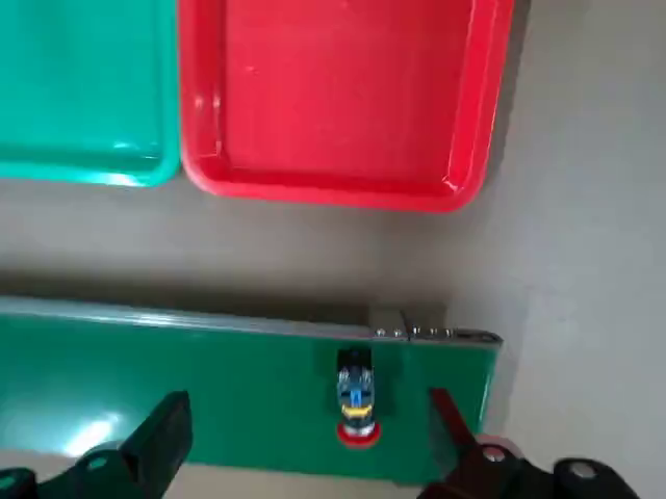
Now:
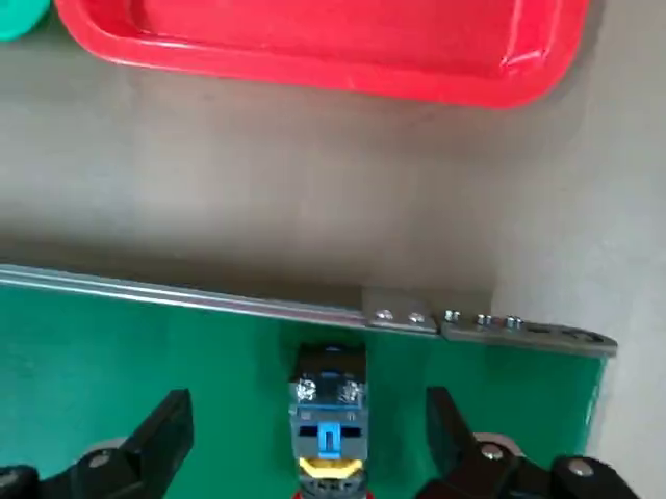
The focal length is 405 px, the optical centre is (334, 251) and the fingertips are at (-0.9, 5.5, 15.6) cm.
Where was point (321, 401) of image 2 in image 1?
[351, 381]
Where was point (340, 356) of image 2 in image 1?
[359, 356]
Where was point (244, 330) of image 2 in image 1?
[306, 344]
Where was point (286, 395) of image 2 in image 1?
[333, 378]
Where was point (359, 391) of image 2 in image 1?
[369, 374]
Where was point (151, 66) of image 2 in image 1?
[237, 196]
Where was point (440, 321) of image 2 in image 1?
[410, 334]
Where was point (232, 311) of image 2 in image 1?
[297, 335]
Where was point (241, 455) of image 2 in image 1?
[309, 406]
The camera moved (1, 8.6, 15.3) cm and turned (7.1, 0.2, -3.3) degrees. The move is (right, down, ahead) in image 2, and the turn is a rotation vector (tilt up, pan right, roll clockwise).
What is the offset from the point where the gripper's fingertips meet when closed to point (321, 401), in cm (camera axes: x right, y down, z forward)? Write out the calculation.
In image 1: (351, 381)
Lens distortion: small
Without the rotation = (351, 381) rotated by (-7.1, -0.2, 3.3) degrees = (341, 440)
Parallax in y = 440 − 401 = 39 px
Pixels from centre = 440 − 251 = 189 px
Depth = (focal length × move down − pixels from centre × move ahead) / parallax = (405 × 8.6 − 189 × 15.3) / 39 = (3483 − 2891.7) / 39 = 591.3 / 39 = 15.2 cm
Right of the camera = (x − centre x) × depth / focal length = (321 − 334) × 15.2 / 405 = -0.5 cm
Down from the camera = (y − centre y) × depth / focal length = (401 − 251) × 15.2 / 405 = 5.6 cm
From the fingertips = (right, down, depth) − fingertips = (-0.5, 5.6, 15.2) − (-0.9, 5.5, 15.6) = (0.4, 0.1, -0.4) cm
Between the fingers? yes
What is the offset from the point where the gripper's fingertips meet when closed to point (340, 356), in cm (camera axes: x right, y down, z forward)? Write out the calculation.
In image 1: (359, 356)
Lens distortion: small
Without the rotation = (359, 356) rotated by (-7.1, -0.2, 3.3) degrees = (351, 413)
Parallax in y = 413 − 356 = 57 px
Pixels from centre = 413 − 251 = 162 px
Depth = (focal length × move down − pixels from centre × move ahead) / parallax = (405 × 8.6 − 162 × 15.3) / 57 = (3483 − 2478.6) / 57 = 1004.4 / 57 = 17.6 cm
Right of the camera = (x − centre x) × depth / focal length = (340 − 334) × 17.6 / 405 = 0.3 cm
Down from the camera = (y − centre y) × depth / focal length = (356 − 251) × 17.6 / 405 = 4.6 cm
From the fingertips = (right, down, depth) − fingertips = (0.3, 4.6, 17.6) − (-0.9, 5.5, 15.6) = (1.2, -0.9, 2.0) cm
Between the fingers? no
